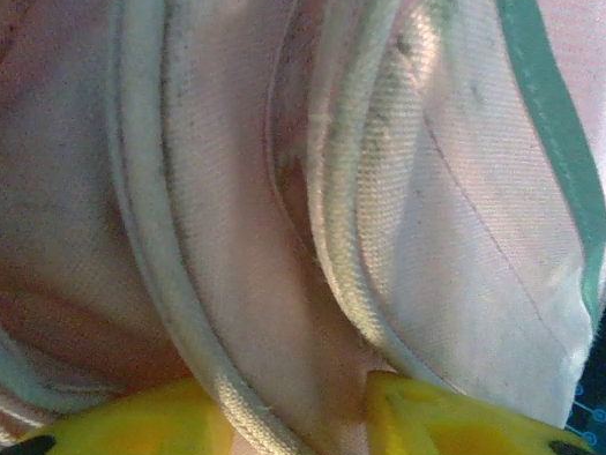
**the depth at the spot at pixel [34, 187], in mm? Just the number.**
64

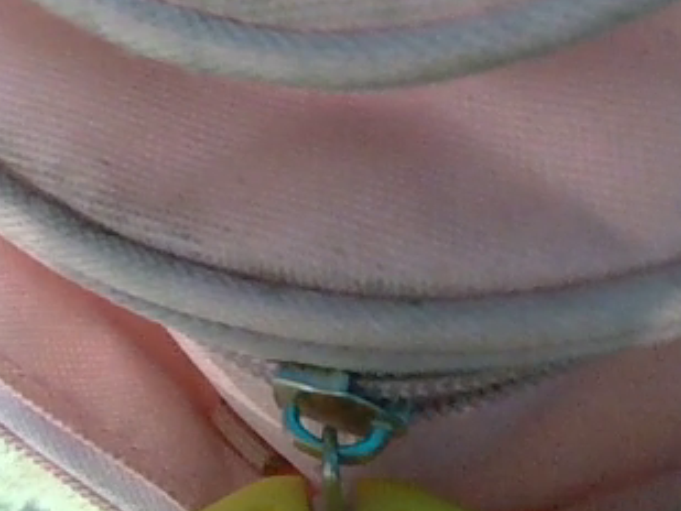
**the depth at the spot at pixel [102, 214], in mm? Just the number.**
90

